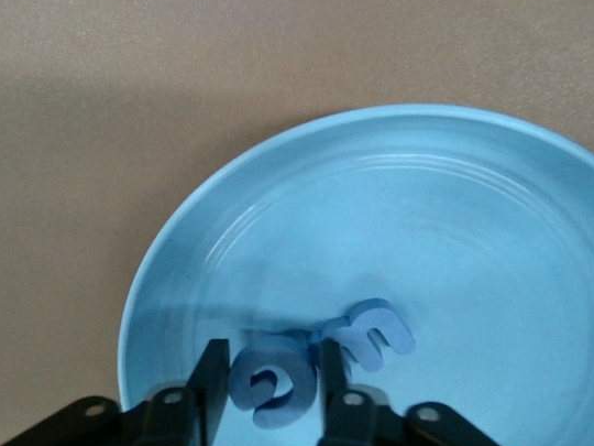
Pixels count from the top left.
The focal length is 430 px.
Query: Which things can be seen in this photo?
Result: A blue plate, blue letter shapes and the black fingers of a gripper are in view.
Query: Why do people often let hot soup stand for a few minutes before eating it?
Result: They let it cool so that it doesn't burn their mouth.
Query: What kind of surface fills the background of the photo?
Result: The background is a plain tan or brown surface.
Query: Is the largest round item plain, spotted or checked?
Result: Plain
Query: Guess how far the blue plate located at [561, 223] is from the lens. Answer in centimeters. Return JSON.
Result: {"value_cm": 14.4}
